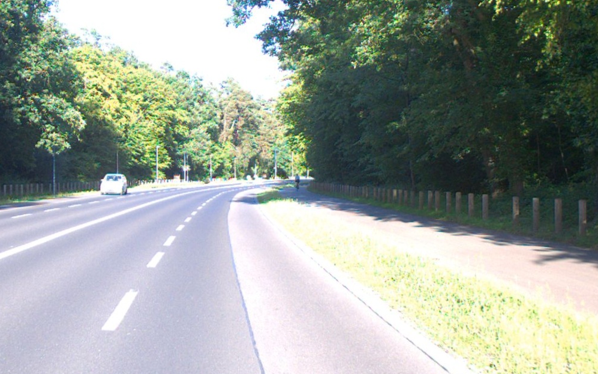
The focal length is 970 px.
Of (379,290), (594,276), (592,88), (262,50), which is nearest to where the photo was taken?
(379,290)

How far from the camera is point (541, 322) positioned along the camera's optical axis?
31.5 ft

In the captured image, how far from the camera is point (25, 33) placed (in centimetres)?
6168

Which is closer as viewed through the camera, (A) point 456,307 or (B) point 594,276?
(A) point 456,307

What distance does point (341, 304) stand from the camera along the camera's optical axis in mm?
11840

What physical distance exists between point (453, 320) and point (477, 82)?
22755 mm

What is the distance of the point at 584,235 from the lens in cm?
2177

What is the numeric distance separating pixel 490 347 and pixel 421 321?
1697mm

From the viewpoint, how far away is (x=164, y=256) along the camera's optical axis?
17.7 m

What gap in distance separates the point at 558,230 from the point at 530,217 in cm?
426

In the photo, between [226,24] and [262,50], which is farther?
[262,50]

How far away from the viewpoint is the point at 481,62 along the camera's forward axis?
32.5 m

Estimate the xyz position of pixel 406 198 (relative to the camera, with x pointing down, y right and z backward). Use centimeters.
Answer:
(47, 475, -4353)

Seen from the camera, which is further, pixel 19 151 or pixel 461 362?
pixel 19 151

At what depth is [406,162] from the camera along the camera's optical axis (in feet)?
178

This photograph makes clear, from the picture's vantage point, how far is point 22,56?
58852mm

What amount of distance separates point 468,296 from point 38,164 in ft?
202

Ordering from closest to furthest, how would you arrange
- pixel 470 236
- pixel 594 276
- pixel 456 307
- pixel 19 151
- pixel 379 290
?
pixel 456 307 → pixel 379 290 → pixel 594 276 → pixel 470 236 → pixel 19 151

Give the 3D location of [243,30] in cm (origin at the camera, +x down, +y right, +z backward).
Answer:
(-568, -210, -3683)

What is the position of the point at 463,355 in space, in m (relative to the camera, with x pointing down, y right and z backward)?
(1.39, 1.43, -8.60)

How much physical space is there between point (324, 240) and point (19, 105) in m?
48.8

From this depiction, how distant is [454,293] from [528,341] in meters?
3.29

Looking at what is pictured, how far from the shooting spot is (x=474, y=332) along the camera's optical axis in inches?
378
